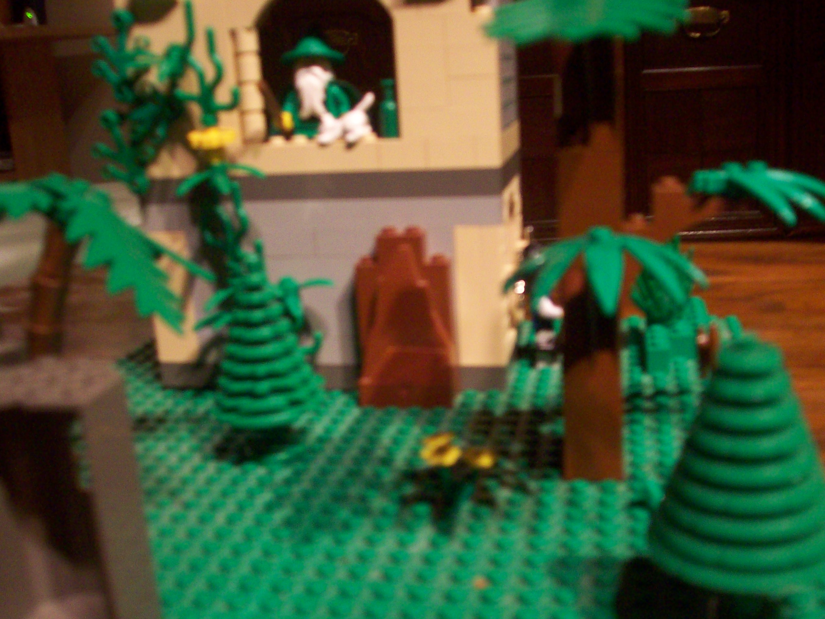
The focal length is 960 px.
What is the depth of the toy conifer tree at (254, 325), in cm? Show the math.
Edge pixels: (239, 247), (272, 428)
Real size ≈ 5.6 cm
Apparent size = √((272 - 239)² + (428 - 247)²) = 184 px
Distance from the camera = focal length · real size / apparent size = 960 · 5.6 / 184 = 29.2 cm
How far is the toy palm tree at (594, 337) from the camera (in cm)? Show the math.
Edge pixels: (604, 226), (604, 478)
Real size ≈ 6.5 cm
Apparent size = 478 - 226 = 252 px
Distance from the camera = focal length · real size / apparent size = 960 · 6.5 / 252 = 24.8 cm
